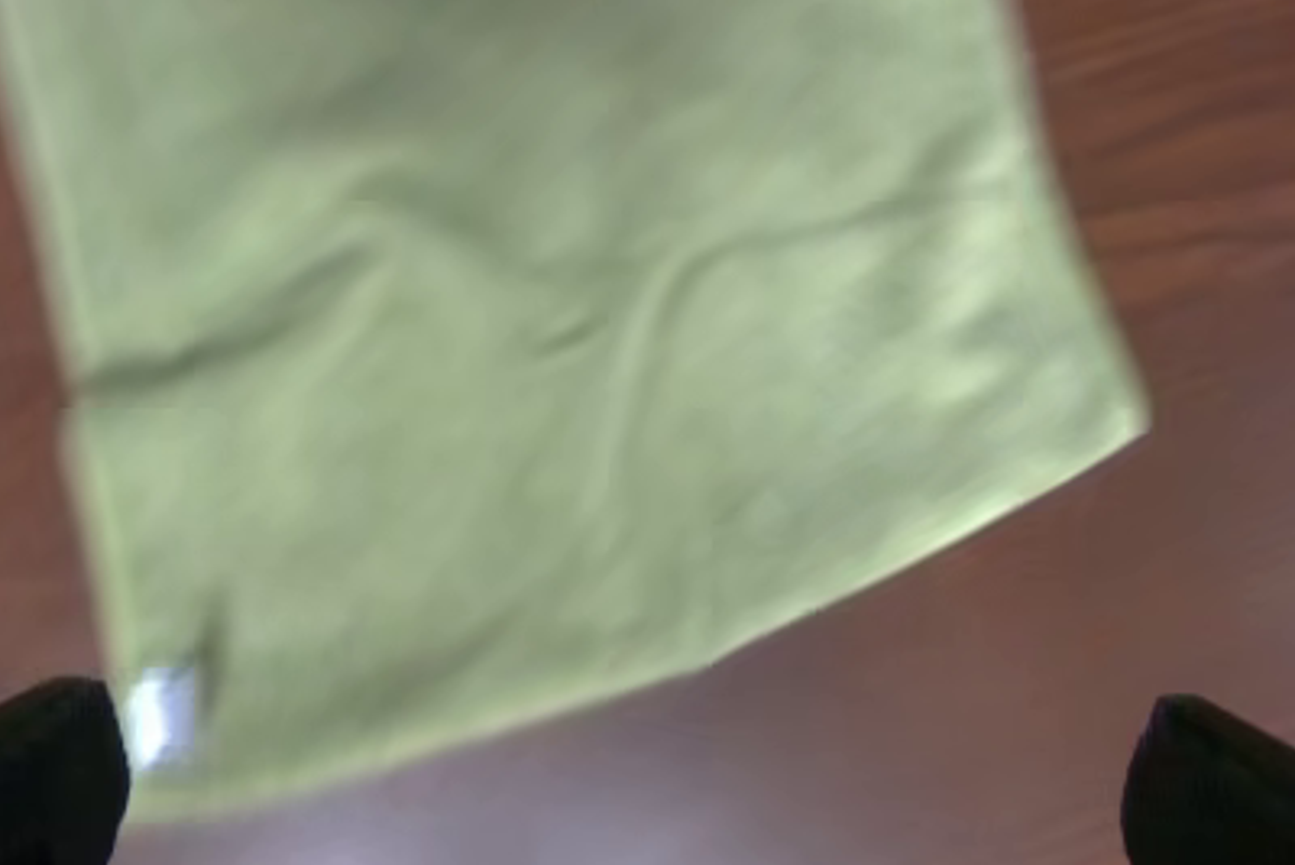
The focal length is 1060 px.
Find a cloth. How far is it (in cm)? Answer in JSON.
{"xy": [584, 325], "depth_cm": 31.1}
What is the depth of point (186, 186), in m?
0.296
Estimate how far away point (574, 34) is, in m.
0.314
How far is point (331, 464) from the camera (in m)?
0.299
